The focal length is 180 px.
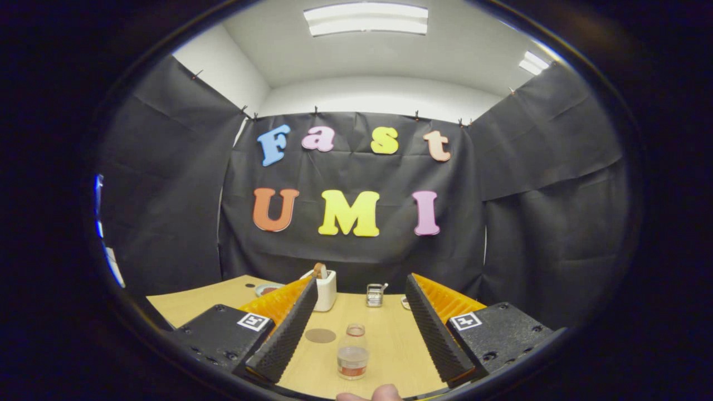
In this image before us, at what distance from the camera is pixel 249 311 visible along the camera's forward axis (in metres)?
0.078

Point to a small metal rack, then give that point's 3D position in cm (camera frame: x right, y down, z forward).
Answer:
(375,294), at (5.9, 43.2, 70.3)

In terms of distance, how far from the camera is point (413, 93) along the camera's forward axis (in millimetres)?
1755

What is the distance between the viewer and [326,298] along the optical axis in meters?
0.609

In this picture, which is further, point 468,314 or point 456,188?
point 456,188

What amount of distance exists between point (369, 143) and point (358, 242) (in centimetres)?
75.0

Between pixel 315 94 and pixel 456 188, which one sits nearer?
pixel 456 188

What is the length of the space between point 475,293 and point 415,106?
2075mm

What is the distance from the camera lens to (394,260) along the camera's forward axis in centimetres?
94.1

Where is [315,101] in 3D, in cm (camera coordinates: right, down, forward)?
(-58.2, -151.1, 184.6)

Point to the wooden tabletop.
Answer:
(390, 345)

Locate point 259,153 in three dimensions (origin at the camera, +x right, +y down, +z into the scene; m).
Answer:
(-0.813, -0.485, 1.227)

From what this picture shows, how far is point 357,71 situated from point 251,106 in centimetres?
161.2

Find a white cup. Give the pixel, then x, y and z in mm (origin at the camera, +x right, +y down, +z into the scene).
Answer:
(327,289), at (-132, 359, 621)

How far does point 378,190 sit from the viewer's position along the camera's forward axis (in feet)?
3.544

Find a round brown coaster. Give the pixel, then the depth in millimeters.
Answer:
[320, 335], 408 millimeters

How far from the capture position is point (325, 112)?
1.322m

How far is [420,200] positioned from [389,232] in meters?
0.284

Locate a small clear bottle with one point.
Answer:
[353, 354]

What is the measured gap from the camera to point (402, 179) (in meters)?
1.095

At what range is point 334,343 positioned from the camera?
0.368 meters

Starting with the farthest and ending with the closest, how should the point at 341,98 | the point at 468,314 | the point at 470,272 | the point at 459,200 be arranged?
the point at 341,98, the point at 459,200, the point at 470,272, the point at 468,314
